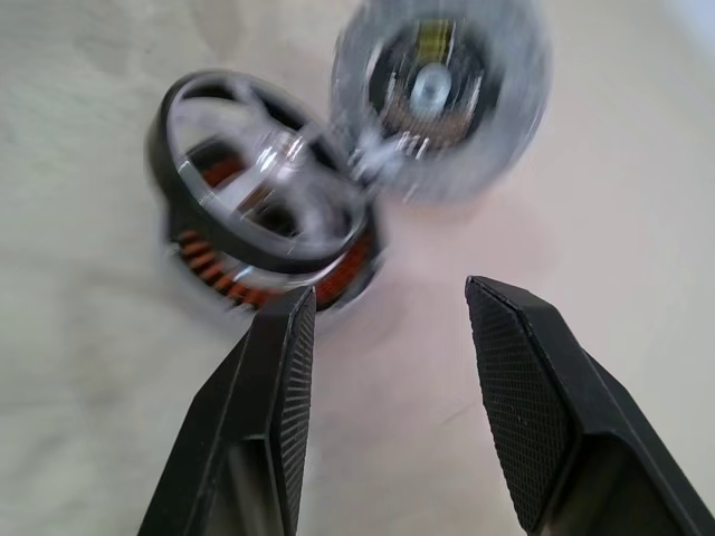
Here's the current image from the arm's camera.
> does the housing located at column 441, row 84 exceed 290 millimeters in distance from the camera
Reply YES or NO.
NO.
> Need depth of the surface at column 294, row 511 from the camera.
72 millimeters.
> The surface at column 219, row 431 vs the surface at column 326, row 267, which is nearer the lens?
The surface at column 219, row 431.
> Is it the case that the surface at column 362, row 145 is closer to the camera than the surface at column 497, row 83? Reply YES or NO.
NO.
